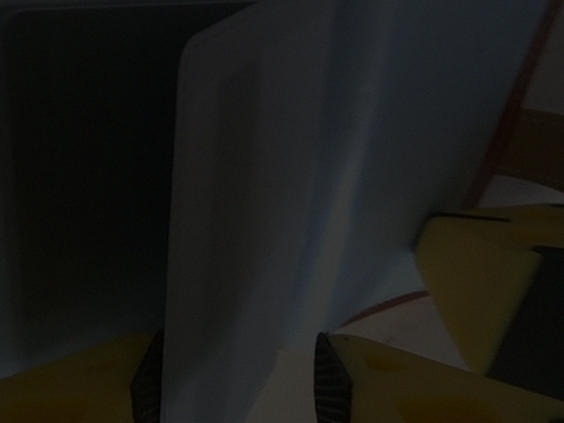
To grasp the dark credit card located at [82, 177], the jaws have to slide left.
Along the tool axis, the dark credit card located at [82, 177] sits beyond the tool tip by 1.8 centimetres.
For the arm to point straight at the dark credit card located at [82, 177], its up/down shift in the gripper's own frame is 2.5 centimetres up.
